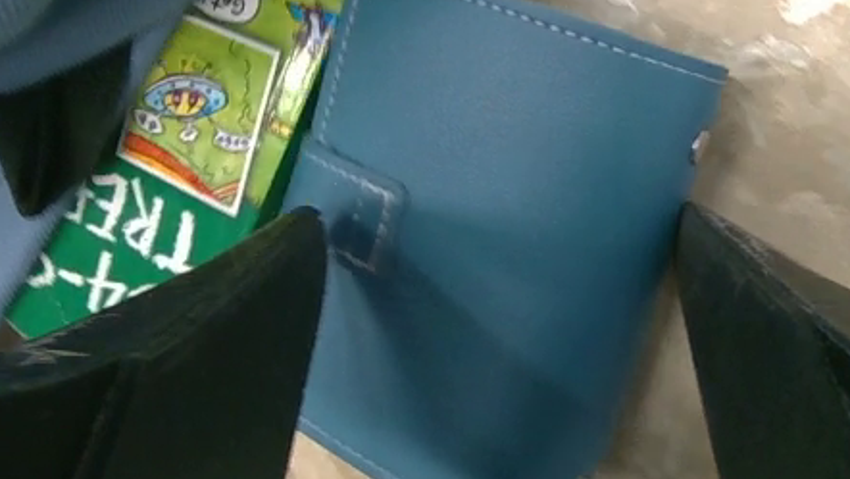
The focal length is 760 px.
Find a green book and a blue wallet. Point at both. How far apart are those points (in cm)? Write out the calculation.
Green book: at (231, 143), depth ≈ 16.5 cm
Blue wallet: at (510, 239), depth ≈ 13.5 cm
Difference in the image plane ≈ 6.3 cm
Depth difference = 16.5 − 13.5 = 3.0 cm
Straight-line distance = √(difference in the image plane² + depth difference²) = √(6.3² + 3.0²) = 7.0 cm
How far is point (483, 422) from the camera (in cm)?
13.8
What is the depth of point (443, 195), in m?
0.138
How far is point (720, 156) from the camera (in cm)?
14.9
